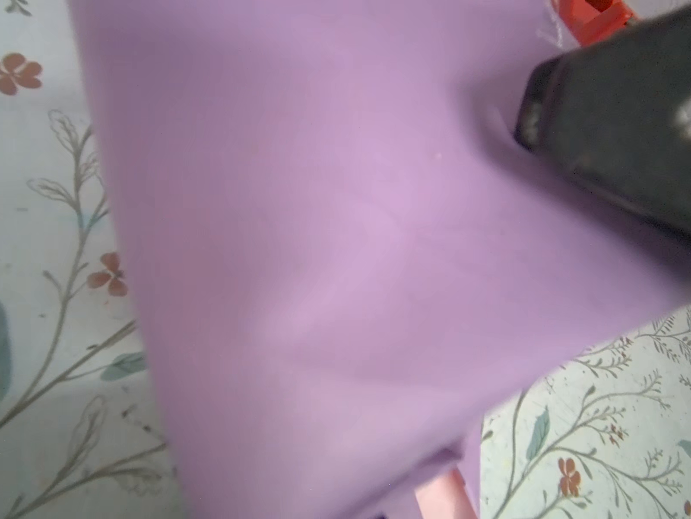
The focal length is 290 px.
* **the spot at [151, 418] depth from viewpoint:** 8.1 centimeters
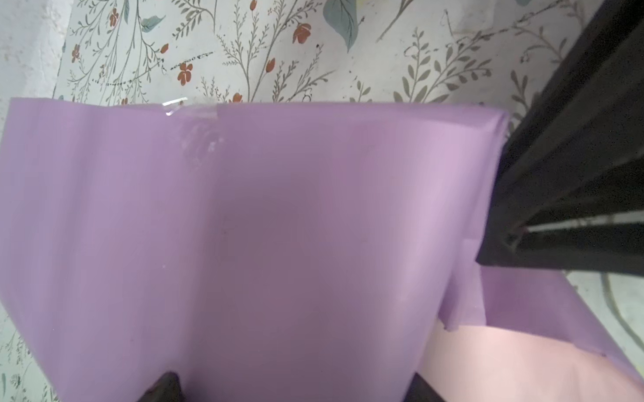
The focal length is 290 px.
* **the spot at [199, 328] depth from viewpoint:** 8.5 centimeters
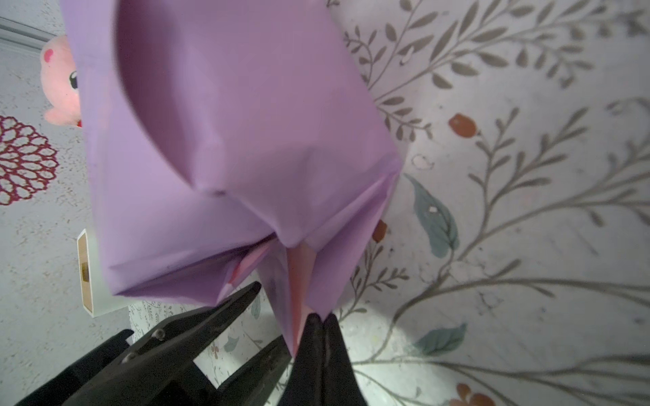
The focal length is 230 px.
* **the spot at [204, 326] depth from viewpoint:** 12.0 centimeters
